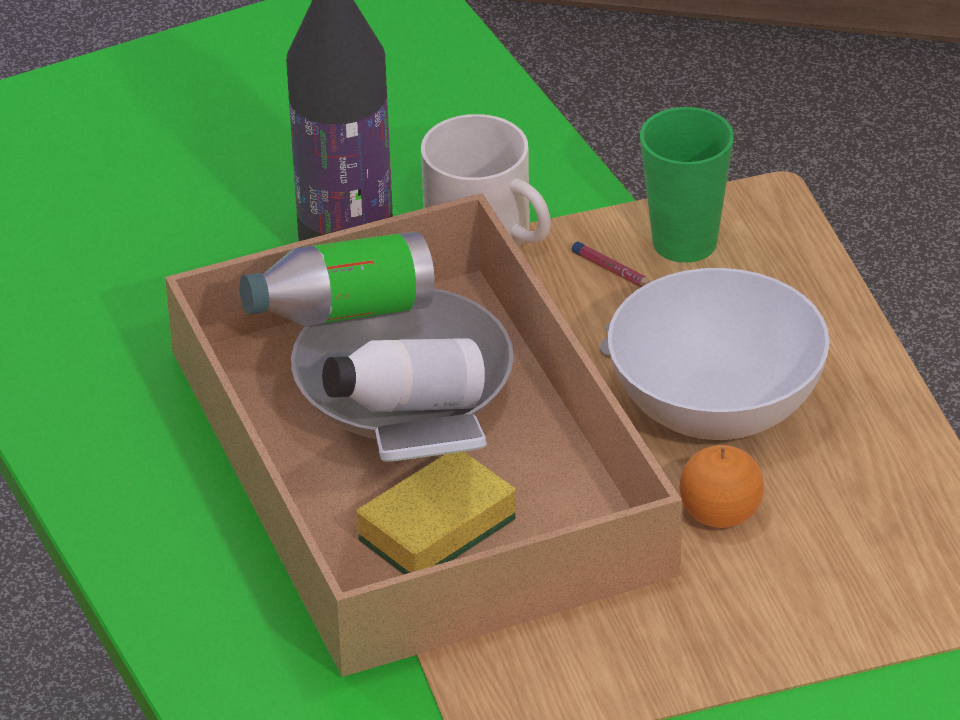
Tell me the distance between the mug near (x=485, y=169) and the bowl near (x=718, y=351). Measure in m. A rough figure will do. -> approx. 0.3 meters
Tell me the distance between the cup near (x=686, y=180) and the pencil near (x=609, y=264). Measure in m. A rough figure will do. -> approx. 0.1 meters
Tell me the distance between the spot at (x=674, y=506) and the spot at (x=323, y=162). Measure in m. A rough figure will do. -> approx. 0.4 meters
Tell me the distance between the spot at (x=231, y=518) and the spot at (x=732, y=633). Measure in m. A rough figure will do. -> approx. 0.4 meters
